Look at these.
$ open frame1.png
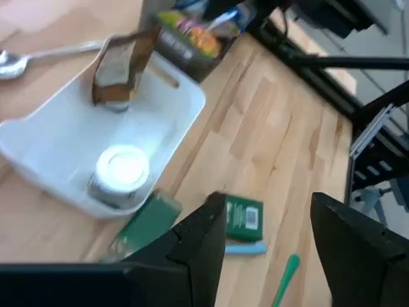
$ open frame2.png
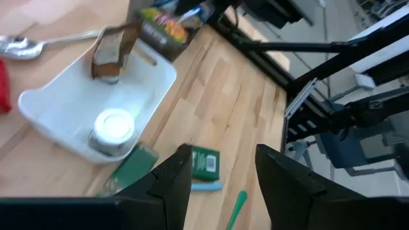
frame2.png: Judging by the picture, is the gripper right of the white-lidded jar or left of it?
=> right
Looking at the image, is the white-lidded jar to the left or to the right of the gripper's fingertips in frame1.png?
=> left
